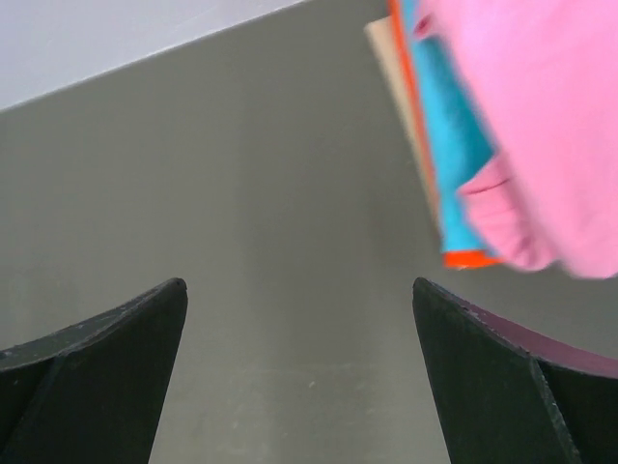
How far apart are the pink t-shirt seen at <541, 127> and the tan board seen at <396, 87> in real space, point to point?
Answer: 0.161 m.
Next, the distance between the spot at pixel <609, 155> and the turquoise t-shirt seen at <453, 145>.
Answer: 0.090 m.
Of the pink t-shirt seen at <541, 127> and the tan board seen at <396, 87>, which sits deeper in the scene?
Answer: The tan board.
